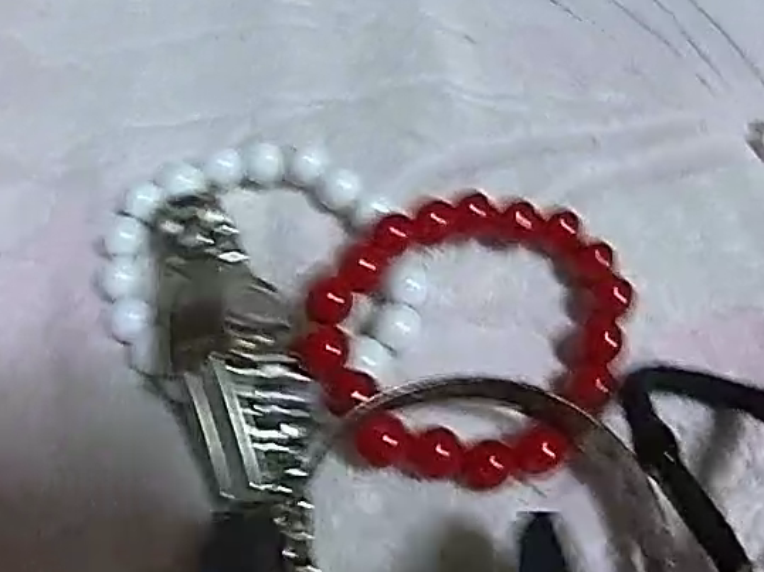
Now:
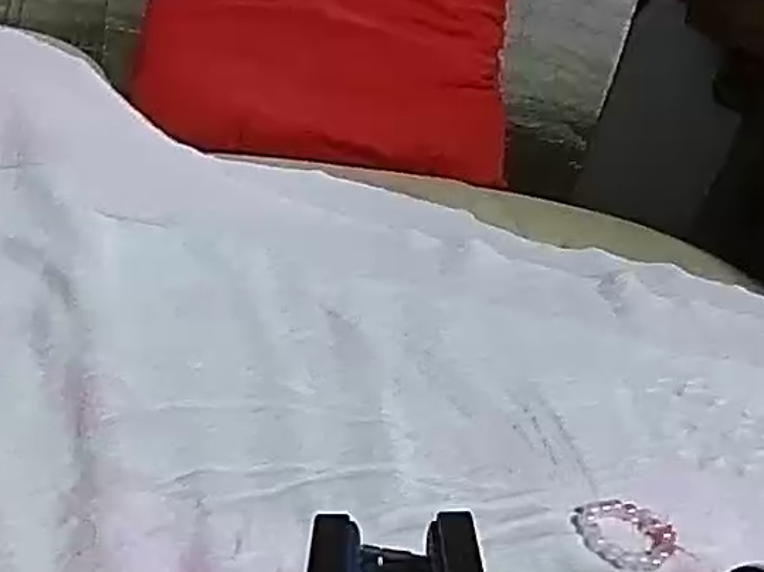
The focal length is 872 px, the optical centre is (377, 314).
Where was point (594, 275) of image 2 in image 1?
out of view
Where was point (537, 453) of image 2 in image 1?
[677, 51]
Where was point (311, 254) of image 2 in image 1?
out of view
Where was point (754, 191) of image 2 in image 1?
out of view
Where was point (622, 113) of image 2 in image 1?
out of view
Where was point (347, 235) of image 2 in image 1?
out of view
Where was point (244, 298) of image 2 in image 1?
out of view
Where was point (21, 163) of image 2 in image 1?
out of view
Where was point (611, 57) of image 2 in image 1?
out of view
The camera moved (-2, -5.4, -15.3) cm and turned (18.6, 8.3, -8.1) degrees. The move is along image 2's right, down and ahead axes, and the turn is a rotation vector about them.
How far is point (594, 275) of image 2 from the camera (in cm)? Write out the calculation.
Match in image 1: out of view, so can't triangulate
Estimated depth ≈ 64.0 cm
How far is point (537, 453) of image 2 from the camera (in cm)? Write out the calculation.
Match in image 1: (677, 51)
Lens distortion: too large to triangulate
Estimated depth ≈ 42.2 cm
